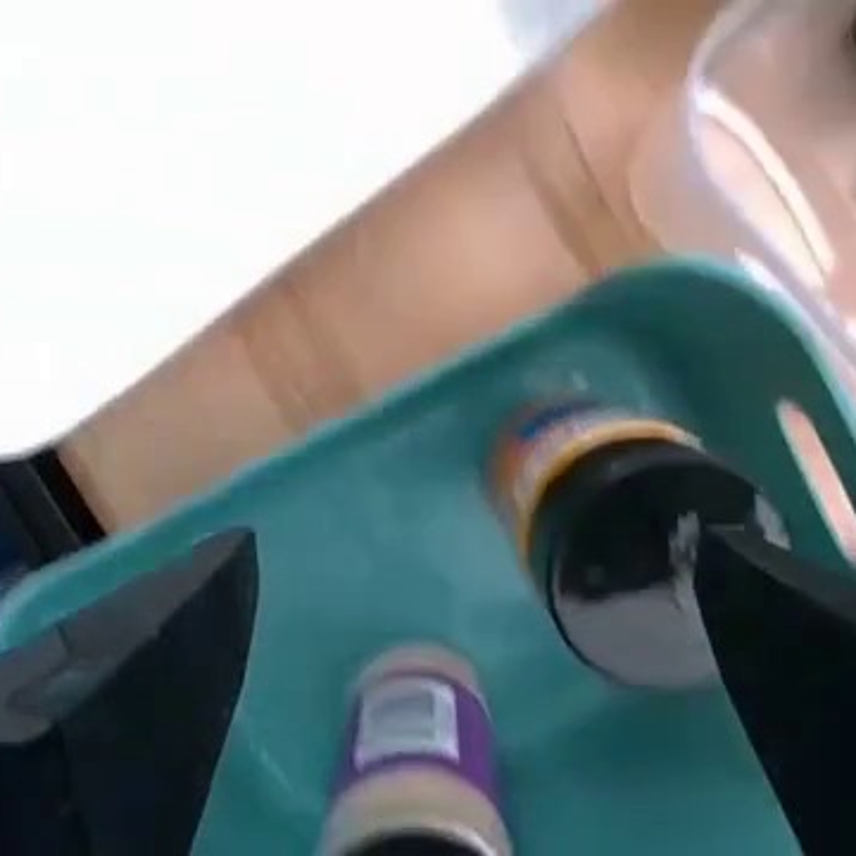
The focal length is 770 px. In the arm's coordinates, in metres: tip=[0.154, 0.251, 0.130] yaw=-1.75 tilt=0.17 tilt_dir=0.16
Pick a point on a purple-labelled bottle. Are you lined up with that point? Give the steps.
Purple-labelled bottle: pixel (422, 743)
Going straight down, the gripper lands at: (472, 400)
Gap right in the picture ≈ -0.013 m
Gap up in the picture ≈ -0.076 m
Picture right, in the arm's axes = (cos(yaw), sin(yaw)) = (cos(-1.75), sin(-1.75)) = (-0.178, -0.984)
Picture up, in the arm's axes = (-sin(yaw), cos(yaw)) = (0.984, -0.178)
Move = gap right · picture right + gap up · picture up = -0.013 · (-0.178, -0.984) + (-0.076) · (0.984, -0.178) = (-0.072, 0.026) m
Goal = tip + move = (0.154, 0.251) + (-0.072, 0.026) = (0.082, 0.277) m
Length of the move = √((-0.072)² + 0.026²) = 0.077 m
Lined up (within 0.02 m)? 0.077 ≥ 0.02, so no
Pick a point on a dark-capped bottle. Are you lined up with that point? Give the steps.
Dark-capped bottle: pixel (626, 545)
Going straight down, the gripper lands at: (472, 400)
Gap right in the picture ≈ 0.026 m
Gap up in the picture ≈ -0.009 m
Picture right, in the arm's axes = (cos(yaw), sin(yaw)) = (cos(-1.75), sin(-1.75)) = (-0.178, -0.984)
Picture up, in the arm's axes = (-sin(yaw), cos(yaw)) = (0.984, -0.178)
Move = gap right · picture right + gap up · picture up = 0.026 · (-0.178, -0.984) + (-0.009) · (0.984, -0.178) = (-0.013, -0.024) m
Goal = tip + move = (0.154, 0.251) + (-0.013, -0.024) = (0.141, 0.227) m
Length of the move = √((-0.013)² + (-0.024)²) = 0.027 m
Lined up (within 0.02 m)? 0.027 ≥ 0.02, so no
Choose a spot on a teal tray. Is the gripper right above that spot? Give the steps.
Teal tray: pixel (372, 548)
Going straight down, the gripper lands at: (472, 400)
Gap right in the picture ≈ -0.032 m
Gap up in the picture ≈ -0.048 m
Picture right, in the arm's axes = (cos(yaw), sin(yaw)) = (cos(-1.75), sin(-1.75)) = (-0.178, -0.984)
Picture up, in the arm's axes = (-sin(yaw), cos(yaw)) = (0.984, -0.178)
Move = gap right · picture right + gap up · picture up = -0.032 · (-0.178, -0.984) + (-0.048) · (0.984, -0.178) = (-0.042, 0.040) m
Goal = tip + move = (0.154, 0.251) + (-0.042, 0.040) = (0.112, 0.291) m
Length of the move = √((-0.042)² + 0.040²) = 0.058 m
Lined up (within 0.02 m)? 0.058 ≥ 0.02, so no
